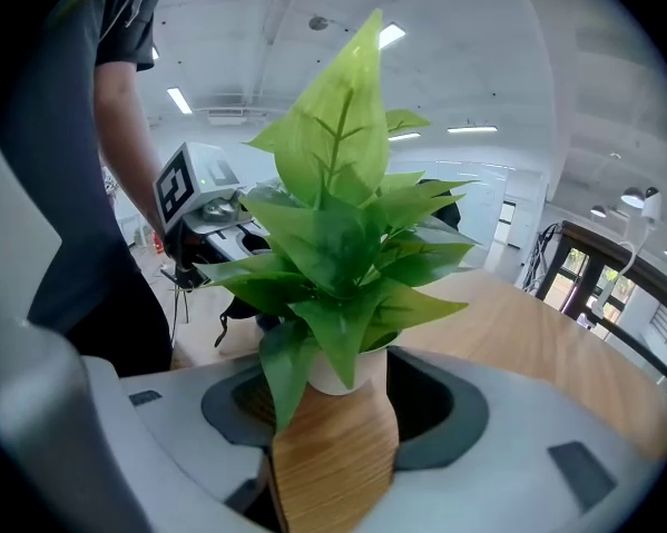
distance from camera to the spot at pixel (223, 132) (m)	3.04
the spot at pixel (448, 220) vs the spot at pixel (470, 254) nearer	spot at pixel (448, 220)
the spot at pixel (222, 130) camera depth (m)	3.00
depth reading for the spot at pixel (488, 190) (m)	3.14
